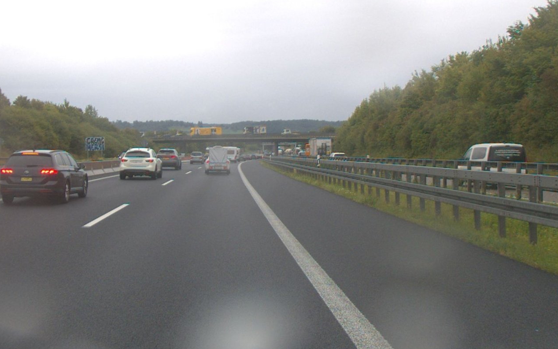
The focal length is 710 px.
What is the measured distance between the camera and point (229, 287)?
8.16 meters

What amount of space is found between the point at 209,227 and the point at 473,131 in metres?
54.5

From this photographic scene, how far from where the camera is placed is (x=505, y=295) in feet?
26.4

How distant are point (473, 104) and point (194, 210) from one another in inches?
1996

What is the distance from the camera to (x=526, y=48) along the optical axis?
57239 millimetres

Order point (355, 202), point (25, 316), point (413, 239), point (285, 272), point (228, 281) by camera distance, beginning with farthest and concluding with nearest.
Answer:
point (355, 202), point (413, 239), point (285, 272), point (228, 281), point (25, 316)

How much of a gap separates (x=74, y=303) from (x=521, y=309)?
4484mm

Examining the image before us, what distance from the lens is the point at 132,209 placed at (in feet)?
60.5

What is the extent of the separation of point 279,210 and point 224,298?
11.0 meters

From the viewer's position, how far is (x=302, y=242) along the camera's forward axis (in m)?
12.3

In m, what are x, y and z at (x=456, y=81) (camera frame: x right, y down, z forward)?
(19.84, -9.90, 80.52)

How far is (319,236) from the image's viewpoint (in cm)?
1321

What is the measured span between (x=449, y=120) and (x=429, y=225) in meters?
57.5

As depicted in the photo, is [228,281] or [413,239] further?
[413,239]

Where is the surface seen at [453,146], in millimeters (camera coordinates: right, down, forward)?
(16952, -2613, 70418)

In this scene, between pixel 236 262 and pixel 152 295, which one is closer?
pixel 152 295

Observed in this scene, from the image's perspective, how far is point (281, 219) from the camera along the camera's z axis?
53.4ft

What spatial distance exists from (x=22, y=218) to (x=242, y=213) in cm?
534

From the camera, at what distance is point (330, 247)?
1158cm

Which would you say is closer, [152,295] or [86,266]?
[152,295]

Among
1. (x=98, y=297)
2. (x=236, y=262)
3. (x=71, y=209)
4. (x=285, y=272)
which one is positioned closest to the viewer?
(x=98, y=297)

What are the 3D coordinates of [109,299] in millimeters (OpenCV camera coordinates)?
(-1773, 1243, 7385)

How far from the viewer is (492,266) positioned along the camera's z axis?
10013 millimetres
